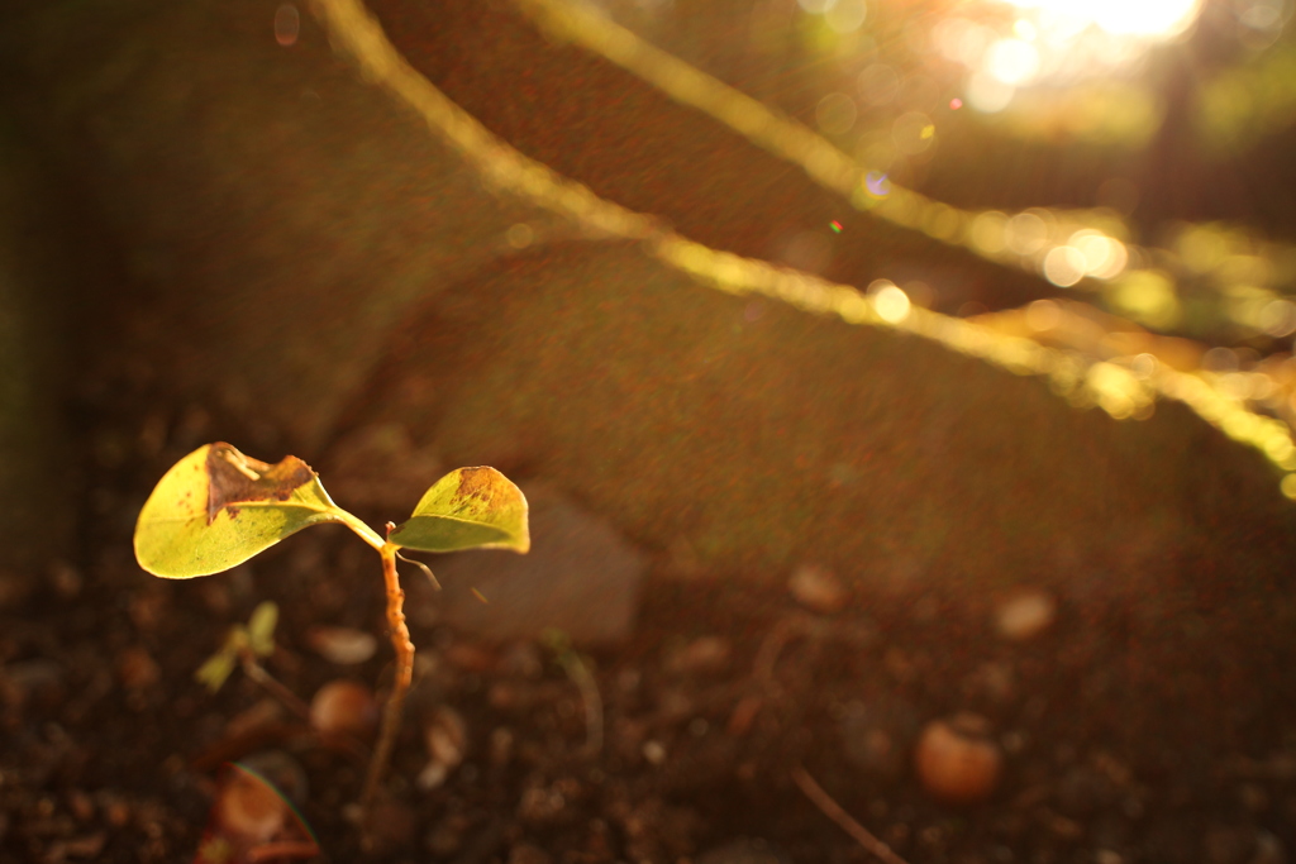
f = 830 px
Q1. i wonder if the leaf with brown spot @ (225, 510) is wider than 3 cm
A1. no

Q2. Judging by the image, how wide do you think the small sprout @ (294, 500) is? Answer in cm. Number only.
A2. 5

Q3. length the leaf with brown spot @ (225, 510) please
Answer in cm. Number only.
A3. 3

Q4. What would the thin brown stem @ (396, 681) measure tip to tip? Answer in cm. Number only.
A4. 5

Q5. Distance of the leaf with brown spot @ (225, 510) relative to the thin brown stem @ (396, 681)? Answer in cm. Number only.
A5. 4

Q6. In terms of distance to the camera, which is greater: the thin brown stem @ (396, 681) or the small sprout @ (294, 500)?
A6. thin brown stem

